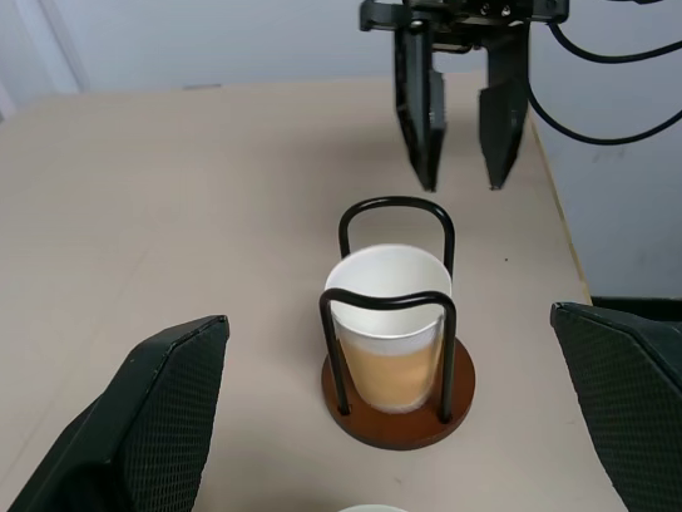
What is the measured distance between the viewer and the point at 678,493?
0.215 feet

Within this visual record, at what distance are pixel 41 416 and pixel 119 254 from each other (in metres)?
0.16

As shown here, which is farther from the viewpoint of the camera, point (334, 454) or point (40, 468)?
point (334, 454)

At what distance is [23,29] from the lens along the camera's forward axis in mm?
799

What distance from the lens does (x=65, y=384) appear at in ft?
1.14

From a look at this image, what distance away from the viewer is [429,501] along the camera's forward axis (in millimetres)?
274

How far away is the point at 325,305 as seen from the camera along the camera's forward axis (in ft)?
0.83

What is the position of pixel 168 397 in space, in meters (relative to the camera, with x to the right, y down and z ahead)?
(-0.026, 0.021, 0.072)

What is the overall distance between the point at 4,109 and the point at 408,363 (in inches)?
37.28

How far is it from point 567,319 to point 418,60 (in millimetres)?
152

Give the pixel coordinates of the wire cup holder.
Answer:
(396, 404)

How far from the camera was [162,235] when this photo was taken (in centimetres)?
46.2

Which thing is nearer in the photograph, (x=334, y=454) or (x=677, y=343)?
(x=677, y=343)

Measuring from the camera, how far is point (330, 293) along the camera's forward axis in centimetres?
24.9

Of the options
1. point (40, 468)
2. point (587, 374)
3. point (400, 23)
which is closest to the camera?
point (40, 468)

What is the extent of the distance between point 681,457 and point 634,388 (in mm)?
12

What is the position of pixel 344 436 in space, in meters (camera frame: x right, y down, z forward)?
(0.002, 0.112, 0.304)

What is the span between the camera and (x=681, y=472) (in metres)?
0.07
